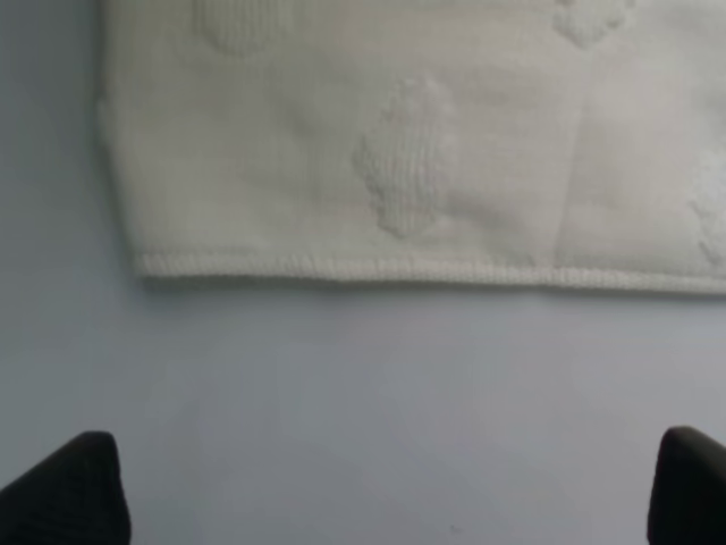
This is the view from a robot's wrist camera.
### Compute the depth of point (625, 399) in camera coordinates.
Point (625, 399) lies at roughly 204 millimetres from the camera.

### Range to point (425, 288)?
The camera depth at point (425, 288) is 191 millimetres.

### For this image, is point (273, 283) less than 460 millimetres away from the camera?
Yes

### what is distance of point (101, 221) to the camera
The z-distance from the camera to point (101, 221) is 183 millimetres.

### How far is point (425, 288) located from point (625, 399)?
The segment joining point (425, 288) and point (625, 399) has a length of 69 millimetres.

